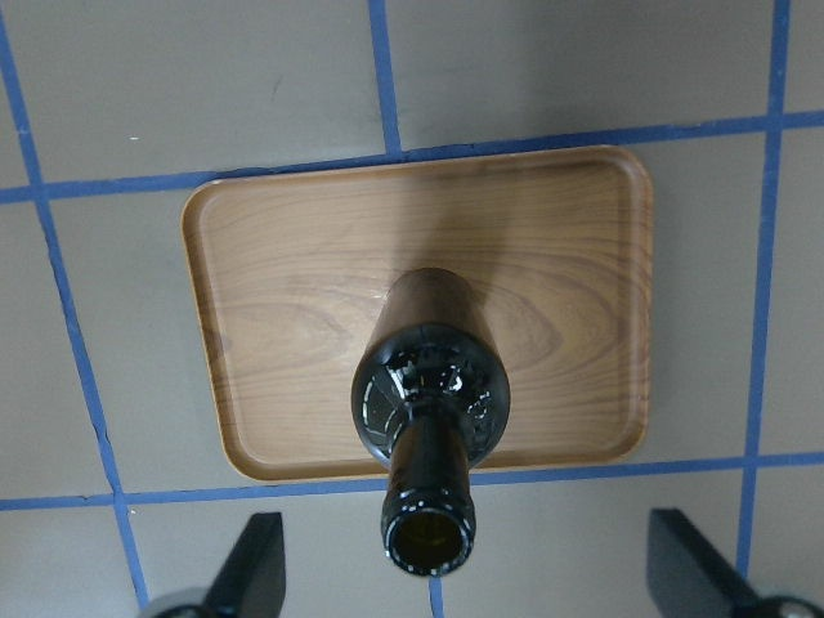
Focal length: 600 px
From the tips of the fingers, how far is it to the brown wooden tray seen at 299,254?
approximately 0.283 metres
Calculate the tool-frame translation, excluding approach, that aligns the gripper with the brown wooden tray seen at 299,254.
left by 0.094 metres and up by 0.068 metres
